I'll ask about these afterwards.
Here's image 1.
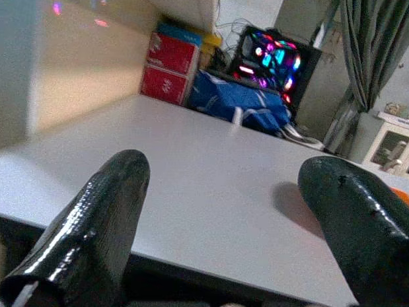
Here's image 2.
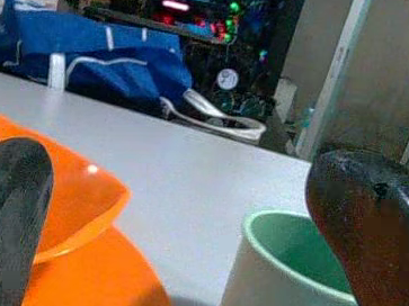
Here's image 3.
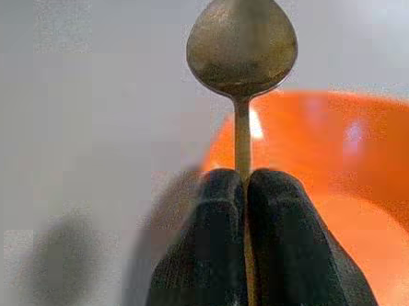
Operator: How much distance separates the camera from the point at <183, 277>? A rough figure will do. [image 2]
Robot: 308 millimeters
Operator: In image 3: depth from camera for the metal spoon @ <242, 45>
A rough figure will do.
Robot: 133 millimeters
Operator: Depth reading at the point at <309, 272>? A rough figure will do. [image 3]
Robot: 61 millimeters
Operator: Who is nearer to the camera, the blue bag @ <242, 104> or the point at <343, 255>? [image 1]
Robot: the point at <343, 255>
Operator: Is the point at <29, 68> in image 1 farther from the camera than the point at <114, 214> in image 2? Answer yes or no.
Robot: yes
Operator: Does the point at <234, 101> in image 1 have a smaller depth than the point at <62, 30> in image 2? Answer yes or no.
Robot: no
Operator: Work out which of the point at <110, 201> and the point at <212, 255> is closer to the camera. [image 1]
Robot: the point at <110, 201>
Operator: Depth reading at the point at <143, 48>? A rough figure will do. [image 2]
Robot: 767 millimeters
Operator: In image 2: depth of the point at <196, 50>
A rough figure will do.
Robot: 1003 millimeters
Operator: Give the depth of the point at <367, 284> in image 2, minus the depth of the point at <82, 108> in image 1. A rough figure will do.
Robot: -432 millimeters
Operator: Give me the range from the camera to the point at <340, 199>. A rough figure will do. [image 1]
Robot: 78 millimeters
